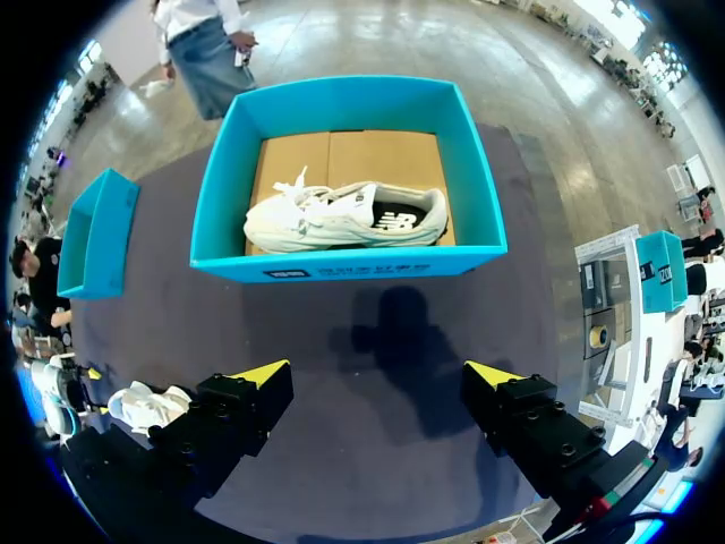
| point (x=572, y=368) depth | 36.7 centimetres |
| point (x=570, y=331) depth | 37.7 centimetres |
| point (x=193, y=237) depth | 22.1 centimetres |
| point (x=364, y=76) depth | 27.0 centimetres |
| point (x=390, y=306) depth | 36.3 centimetres |
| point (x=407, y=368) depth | 35.0 centimetres |
